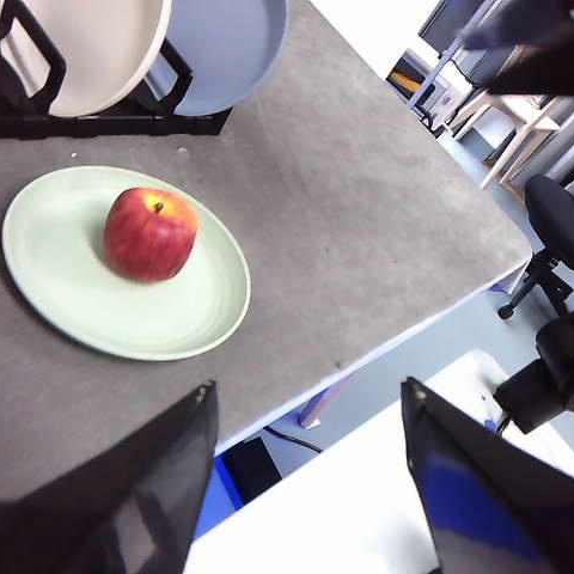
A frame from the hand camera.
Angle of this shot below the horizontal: 40 deg
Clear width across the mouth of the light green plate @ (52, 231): 18.9cm
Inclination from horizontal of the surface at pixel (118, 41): 68 deg
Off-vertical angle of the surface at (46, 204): 56 deg
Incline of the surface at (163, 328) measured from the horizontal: 2 deg
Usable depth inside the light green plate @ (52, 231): 2.1cm
